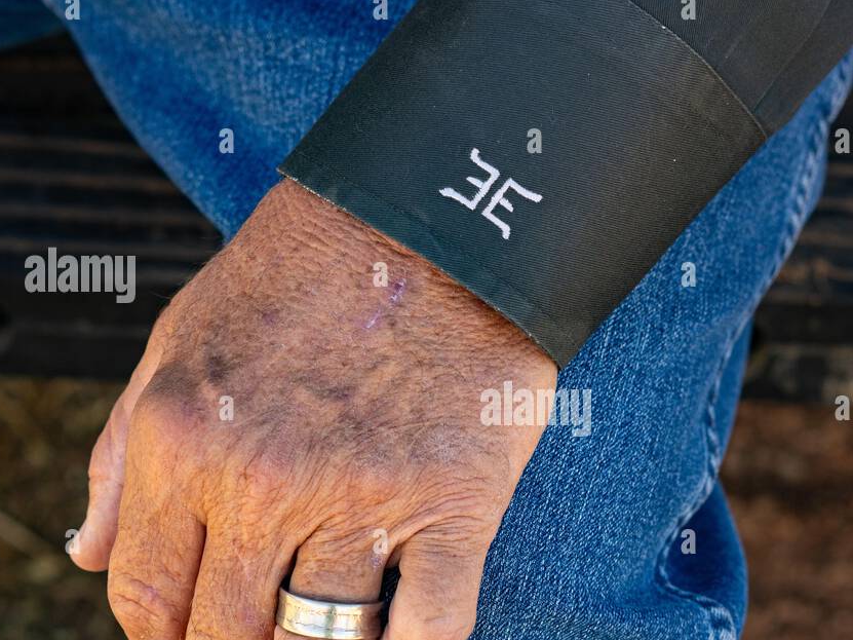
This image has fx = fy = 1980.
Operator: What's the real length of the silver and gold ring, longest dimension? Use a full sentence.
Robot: In the real world, the longest dimension of the silver and gold ring is about 0.9 inches.
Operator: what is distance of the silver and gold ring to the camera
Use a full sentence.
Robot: From where the picture was taken, the silver and gold ring is about 16.3 inches away.
